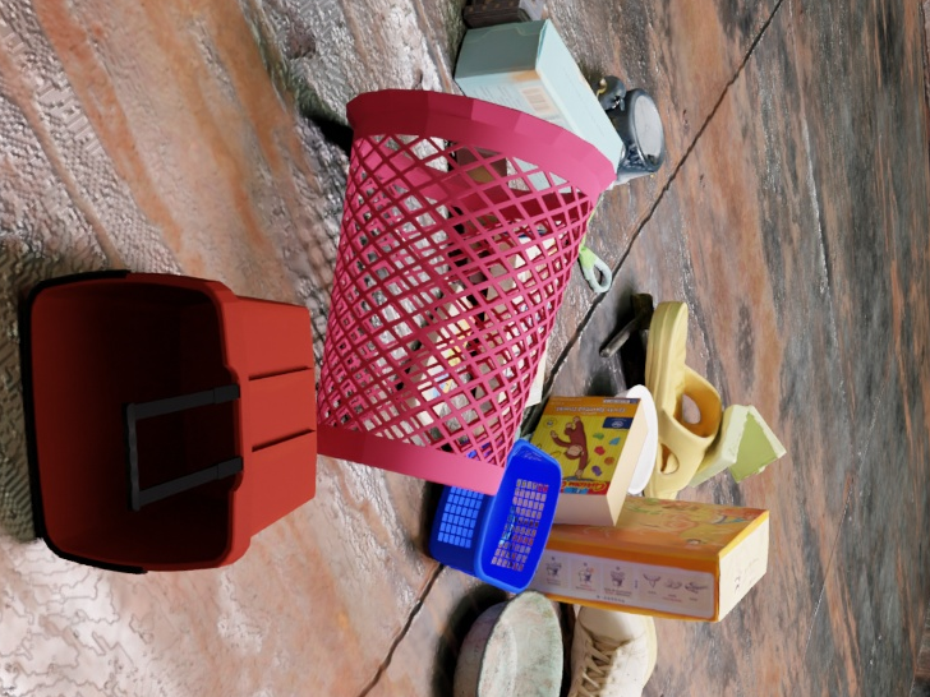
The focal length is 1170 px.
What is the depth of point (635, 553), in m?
1.026
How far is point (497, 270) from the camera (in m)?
0.968
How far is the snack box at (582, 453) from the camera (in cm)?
105.2
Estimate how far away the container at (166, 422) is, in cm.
57.0
